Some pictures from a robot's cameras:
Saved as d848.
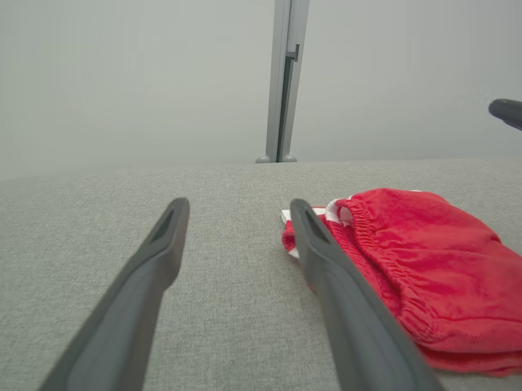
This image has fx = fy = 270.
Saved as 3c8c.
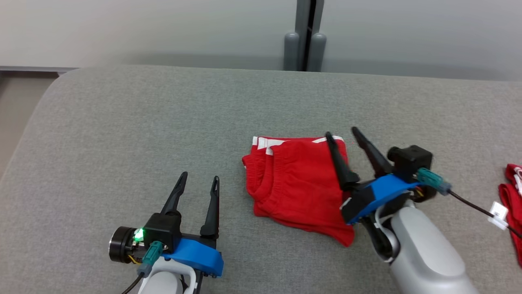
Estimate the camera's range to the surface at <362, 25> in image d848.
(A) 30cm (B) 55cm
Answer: B
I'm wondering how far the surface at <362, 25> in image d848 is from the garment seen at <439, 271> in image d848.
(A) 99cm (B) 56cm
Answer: B
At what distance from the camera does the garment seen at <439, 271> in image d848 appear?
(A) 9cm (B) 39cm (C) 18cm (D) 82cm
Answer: C
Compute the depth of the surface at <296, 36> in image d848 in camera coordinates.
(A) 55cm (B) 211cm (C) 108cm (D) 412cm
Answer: A
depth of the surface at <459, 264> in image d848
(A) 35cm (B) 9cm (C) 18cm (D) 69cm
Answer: C
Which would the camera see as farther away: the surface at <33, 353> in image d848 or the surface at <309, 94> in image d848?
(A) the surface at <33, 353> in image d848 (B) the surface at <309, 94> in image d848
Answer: B
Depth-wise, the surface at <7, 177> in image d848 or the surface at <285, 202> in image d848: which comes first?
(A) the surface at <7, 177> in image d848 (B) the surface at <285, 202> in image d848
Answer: B
